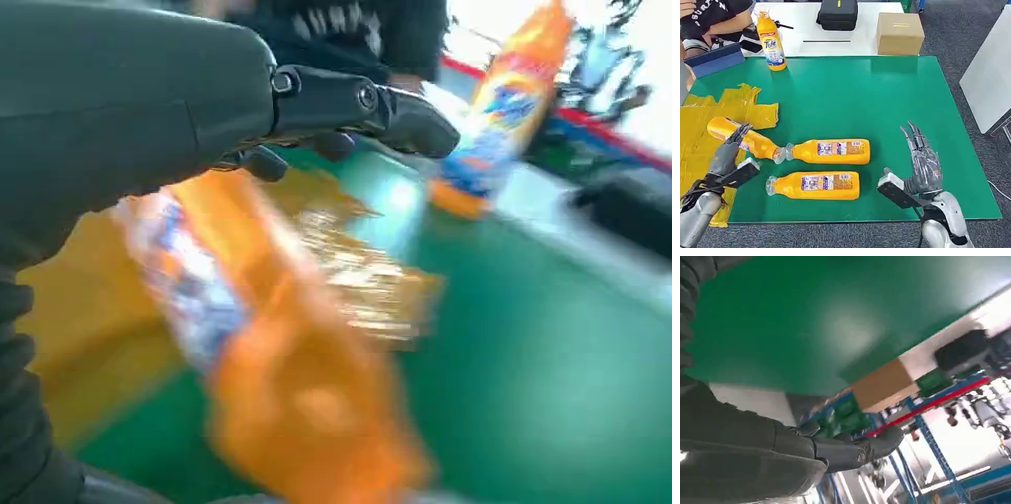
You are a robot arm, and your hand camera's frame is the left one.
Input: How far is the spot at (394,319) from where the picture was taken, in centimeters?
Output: 32.3 cm
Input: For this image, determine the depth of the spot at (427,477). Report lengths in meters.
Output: 0.245 m
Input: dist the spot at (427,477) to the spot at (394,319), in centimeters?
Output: 10.9 cm
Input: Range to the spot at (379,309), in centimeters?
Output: 32.8 cm
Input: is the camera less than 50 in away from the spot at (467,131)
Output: yep
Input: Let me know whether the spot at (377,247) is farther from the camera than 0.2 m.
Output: yep
